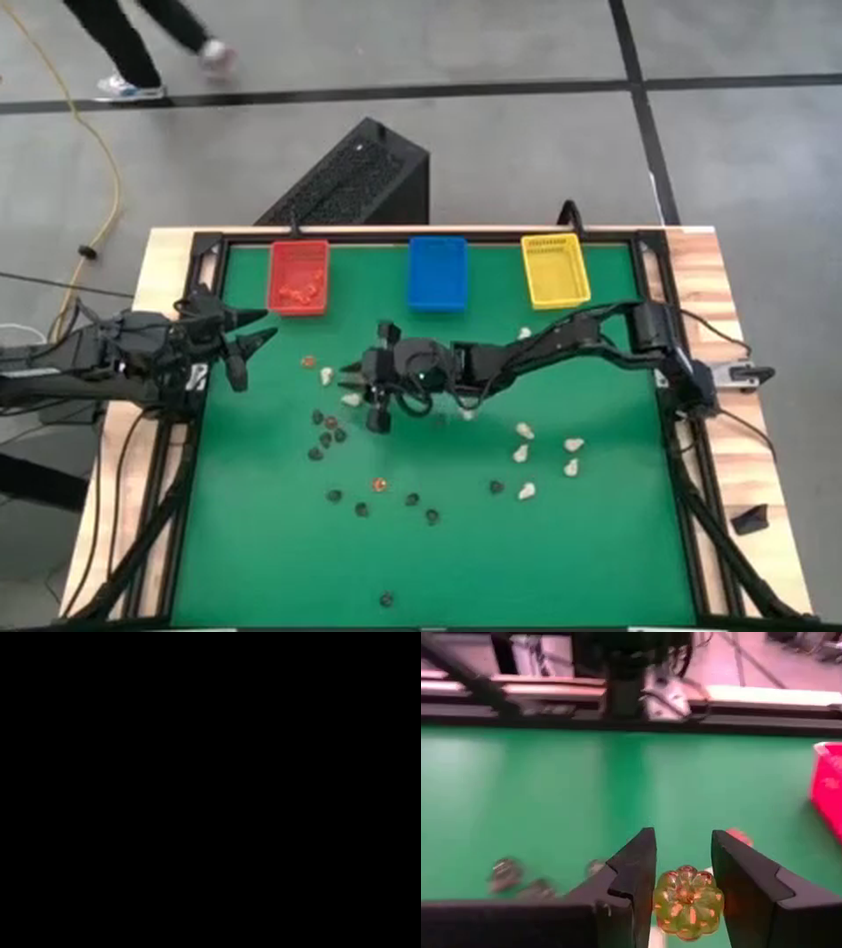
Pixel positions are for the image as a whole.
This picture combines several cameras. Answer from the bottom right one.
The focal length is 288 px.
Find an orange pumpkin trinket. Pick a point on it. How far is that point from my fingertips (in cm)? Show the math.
Where the fingertips would meet: pixel (685, 841), depth ≈ 10.9 cm
Orange pumpkin trinket: pixel (687, 902), depth ≈ 7.7 cm
Ahead = object depth - fingertip depth = 7.7 - 10.9 = -3.2 cm
Right of the fingertips ≈ -0.2 cm
Down from the fingertips ≈ 1.1 cm
Total distance = √(ahead² + right² + down²) = √((-3.2)² + (-0.2)² + 1.1²) = 3.4 cm
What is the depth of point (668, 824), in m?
0.262
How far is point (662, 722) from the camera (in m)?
0.373
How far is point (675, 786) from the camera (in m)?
0.302
